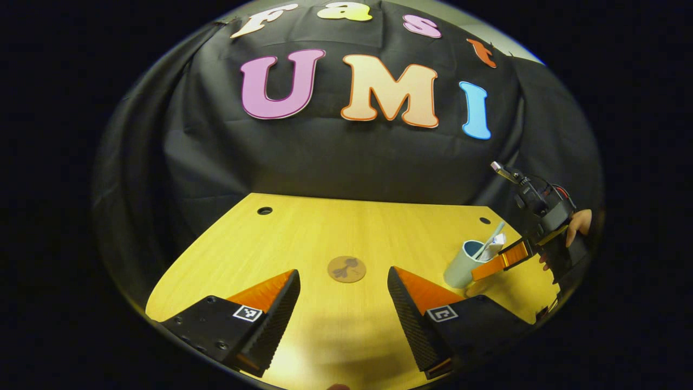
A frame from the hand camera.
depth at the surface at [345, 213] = 56 cm
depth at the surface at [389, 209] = 60 cm
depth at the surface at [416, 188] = 64 cm
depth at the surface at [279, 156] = 56 cm
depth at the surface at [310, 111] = 48 cm
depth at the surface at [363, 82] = 43 cm
